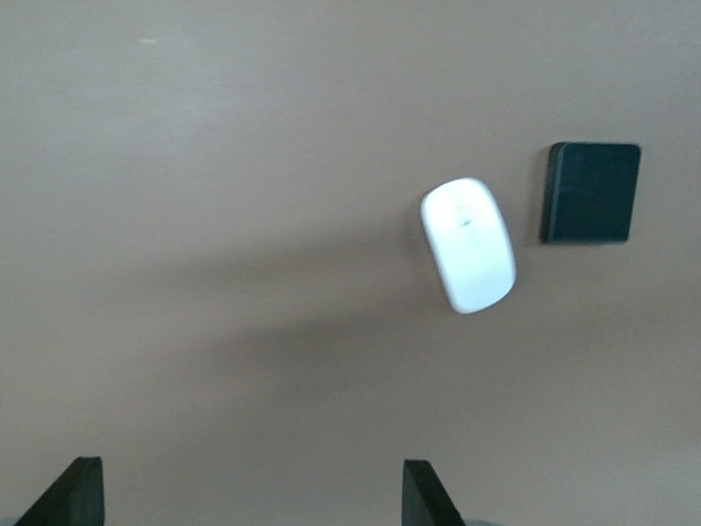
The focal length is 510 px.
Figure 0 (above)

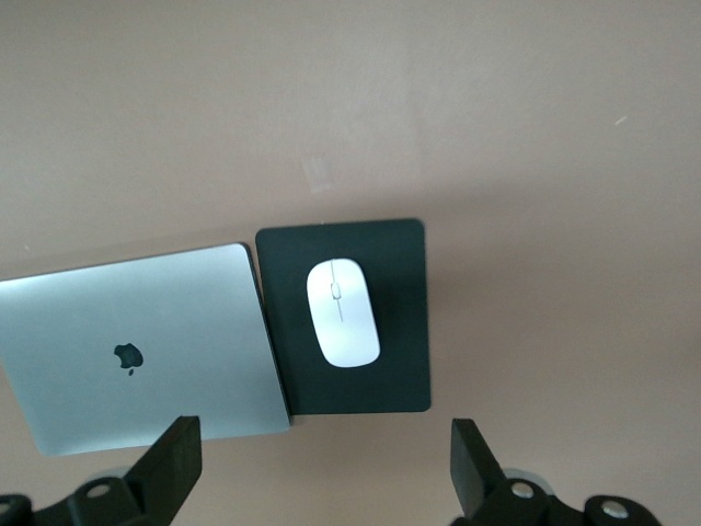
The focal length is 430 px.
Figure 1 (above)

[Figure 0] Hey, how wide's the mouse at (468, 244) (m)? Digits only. 0.063
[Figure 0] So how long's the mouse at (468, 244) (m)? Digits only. 0.110
